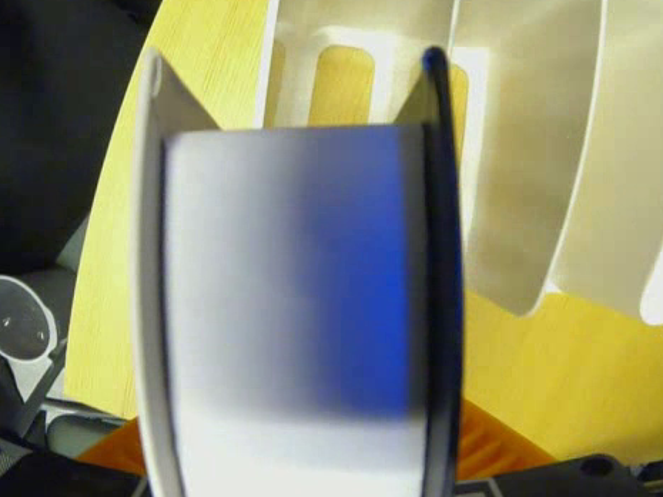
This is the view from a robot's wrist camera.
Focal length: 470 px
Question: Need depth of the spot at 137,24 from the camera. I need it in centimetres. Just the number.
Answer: 60

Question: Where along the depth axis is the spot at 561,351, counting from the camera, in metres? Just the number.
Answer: 0.43

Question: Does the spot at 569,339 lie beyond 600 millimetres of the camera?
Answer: No.

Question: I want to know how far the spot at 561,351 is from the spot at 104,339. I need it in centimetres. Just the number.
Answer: 44

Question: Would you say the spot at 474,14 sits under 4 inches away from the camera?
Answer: No.

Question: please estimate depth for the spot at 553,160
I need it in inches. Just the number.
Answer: 10

